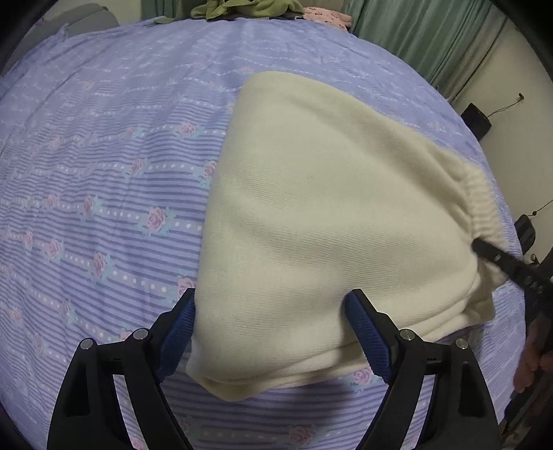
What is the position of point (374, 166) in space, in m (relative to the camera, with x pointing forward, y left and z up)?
(0.141, -0.075, 0.050)

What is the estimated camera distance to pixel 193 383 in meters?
0.111

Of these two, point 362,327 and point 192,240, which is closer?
point 362,327

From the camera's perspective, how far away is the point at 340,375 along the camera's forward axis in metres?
0.122

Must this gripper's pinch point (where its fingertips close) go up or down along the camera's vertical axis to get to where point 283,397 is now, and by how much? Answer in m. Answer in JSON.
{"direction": "down", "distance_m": 0.079}

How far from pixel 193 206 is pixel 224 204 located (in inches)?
2.60

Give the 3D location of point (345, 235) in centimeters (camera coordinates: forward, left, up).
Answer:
(11.3, -4.0, -0.1)

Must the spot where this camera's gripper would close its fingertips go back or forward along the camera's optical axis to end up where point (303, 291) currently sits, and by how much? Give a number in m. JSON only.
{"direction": "back", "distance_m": 0.029}

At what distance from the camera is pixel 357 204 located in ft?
0.406

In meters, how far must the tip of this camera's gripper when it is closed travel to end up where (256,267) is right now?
0.037

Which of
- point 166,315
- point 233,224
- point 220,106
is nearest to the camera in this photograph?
point 166,315

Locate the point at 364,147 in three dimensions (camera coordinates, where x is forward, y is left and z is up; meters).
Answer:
(0.145, -0.070, 0.067)

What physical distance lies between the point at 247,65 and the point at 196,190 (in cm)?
26.2

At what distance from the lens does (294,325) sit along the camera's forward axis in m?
0.097

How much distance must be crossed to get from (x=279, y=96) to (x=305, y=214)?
0.101 m

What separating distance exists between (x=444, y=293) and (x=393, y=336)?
0.350ft

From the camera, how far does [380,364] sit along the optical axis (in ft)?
0.209

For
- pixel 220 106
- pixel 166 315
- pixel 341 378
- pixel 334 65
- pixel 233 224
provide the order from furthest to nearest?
1. pixel 334 65
2. pixel 220 106
3. pixel 341 378
4. pixel 233 224
5. pixel 166 315

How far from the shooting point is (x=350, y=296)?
0.345 feet

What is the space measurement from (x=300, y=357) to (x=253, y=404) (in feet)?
0.207

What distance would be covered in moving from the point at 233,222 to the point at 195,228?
0.212ft

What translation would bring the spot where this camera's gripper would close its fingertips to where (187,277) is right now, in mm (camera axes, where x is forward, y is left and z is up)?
(10, 61, 4)

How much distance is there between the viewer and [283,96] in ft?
0.460

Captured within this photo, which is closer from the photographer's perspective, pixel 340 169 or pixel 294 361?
pixel 294 361

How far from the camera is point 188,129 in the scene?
0.632ft

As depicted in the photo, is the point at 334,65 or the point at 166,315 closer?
the point at 166,315

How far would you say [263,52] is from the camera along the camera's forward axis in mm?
305
